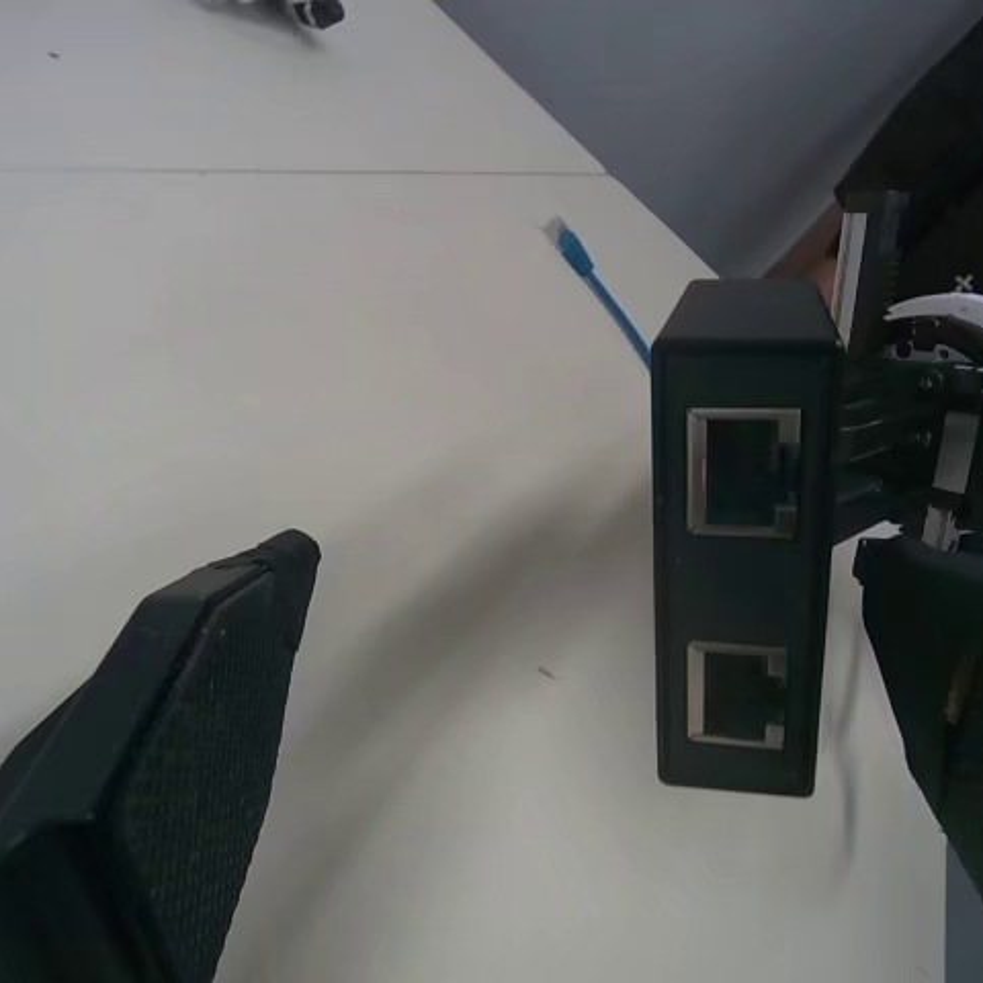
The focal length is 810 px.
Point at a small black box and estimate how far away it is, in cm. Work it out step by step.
Position in the image: (748, 349)
Edges: (657, 530), (832, 540)
Apparent size = sqrt((832 - 657)^2 + (540 - 530)^2) = 175 px
Real size: about 2.2 cm
Distance = focal length * real size / apparent size = 810 * 2.2 / 175 = 10.2 cm
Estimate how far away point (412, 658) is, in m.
0.220
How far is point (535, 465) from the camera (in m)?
0.320
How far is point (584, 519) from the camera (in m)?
0.317
